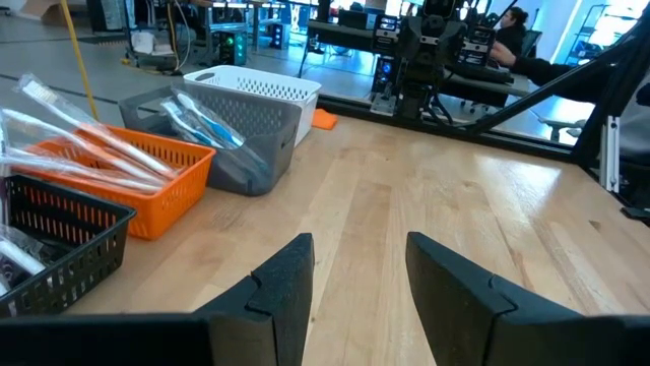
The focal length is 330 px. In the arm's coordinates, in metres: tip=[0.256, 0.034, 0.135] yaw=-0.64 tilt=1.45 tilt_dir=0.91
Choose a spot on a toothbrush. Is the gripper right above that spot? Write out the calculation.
Toothbrush: pixel (37, 90)
Where the gripper would land: below the image
Offset right in the image ~ -0.317 m
Offset up in the image ~ 0.267 m
Image right, in the arm's axes = (cos(yaw), sin(yaw)) = (cos(-0.64), sin(-0.64)) = (0.802, -0.597)
Image up, in the arm's axes = (-sin(yaw), cos(yaw)) = (0.597, 0.802)
Move = offset right * image right + offset up * image up = -0.317 * (0.802, -0.597) + 0.267 * (0.597, 0.802) = (-0.095, 0.403) m
Goal = tip + move = (0.256, 0.034) + (-0.095, 0.403) = (0.161, 0.437) m
Distance to move = sqrt((-0.095)**2 + 0.403**2) = 0.414 m
Lined up (within 0.02 m)? 0.414 >= 0.02, so no
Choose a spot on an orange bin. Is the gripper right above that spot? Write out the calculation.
Orange bin: pixel (164, 206)
Where the gripper would land: below the image
Offset right in the image ~ -0.143 m
Offset up in the image ~ 0.165 m
Image right, in the arm's axes = (cos(yaw), sin(yaw)) = (cos(-0.64), sin(-0.64)) = (0.802, -0.597)
Image up, in the arm's axes = (-sin(yaw), cos(yaw)) = (0.597, 0.802)
Move = offset right * image right + offset up * image up = -0.143 * (0.802, -0.597) + 0.165 * (0.597, 0.802) = (-0.016, 0.218) m
Goal = tip + move = (0.256, 0.034) + (-0.016, 0.218) = (0.240, 0.252) m
Distance to move = sqrt((-0.016)**2 + 0.218**2) = 0.219 m
Lined up (within 0.02 m)? 0.219 >= 0.02, so no
